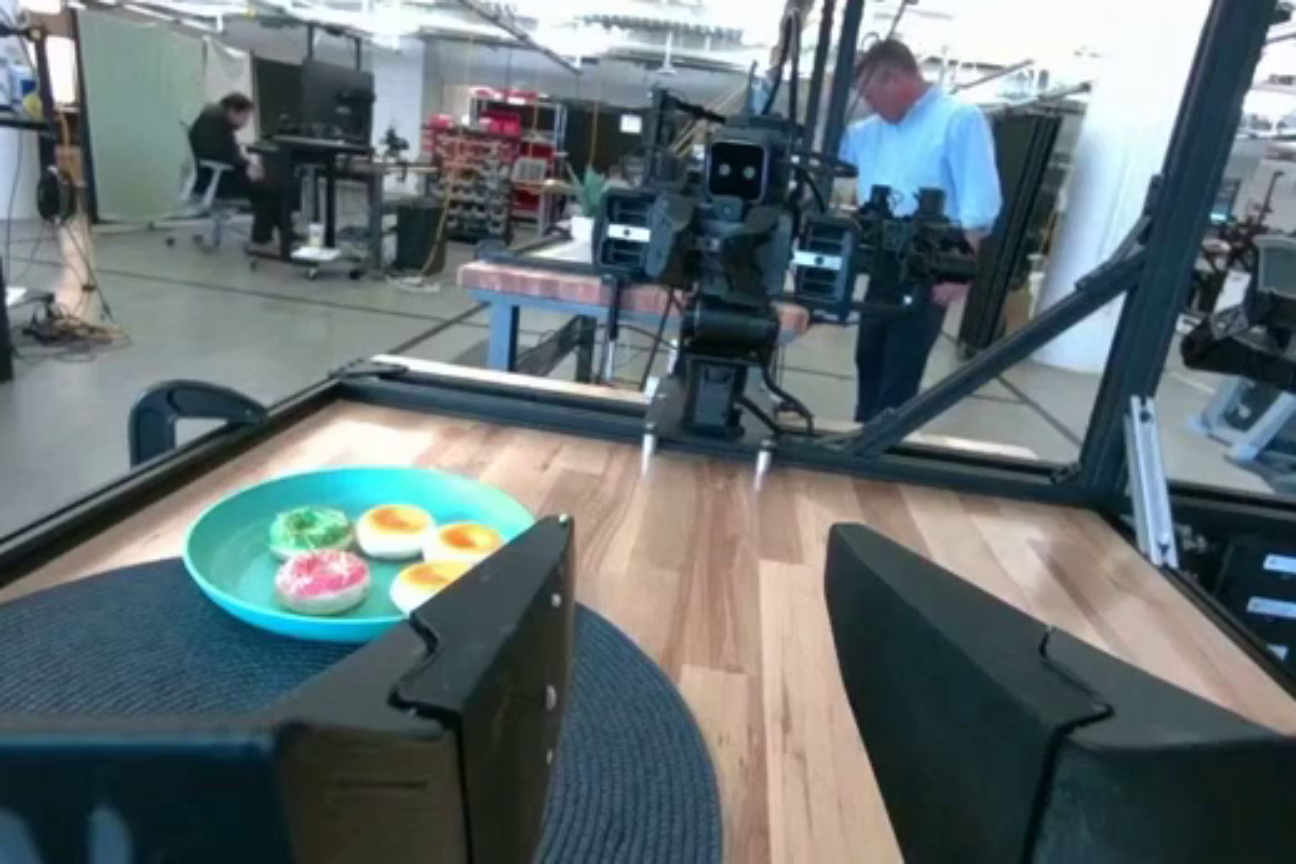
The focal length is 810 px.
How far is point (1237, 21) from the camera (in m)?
0.64
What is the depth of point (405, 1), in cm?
434.3
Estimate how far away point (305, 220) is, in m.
4.82
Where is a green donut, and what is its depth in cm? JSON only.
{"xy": [308, 528], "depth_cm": 49.9}
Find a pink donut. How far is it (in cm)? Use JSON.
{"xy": [325, 578], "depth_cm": 44.7}
